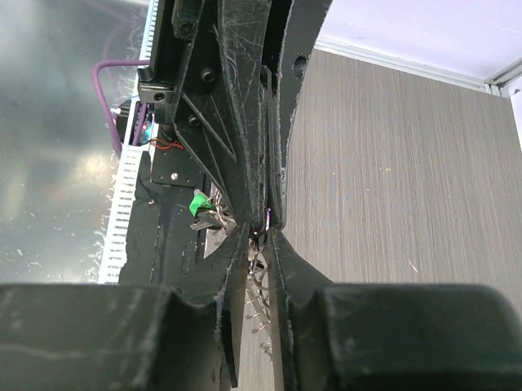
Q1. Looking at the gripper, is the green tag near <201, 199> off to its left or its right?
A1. left

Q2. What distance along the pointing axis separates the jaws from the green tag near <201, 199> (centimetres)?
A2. 5.8

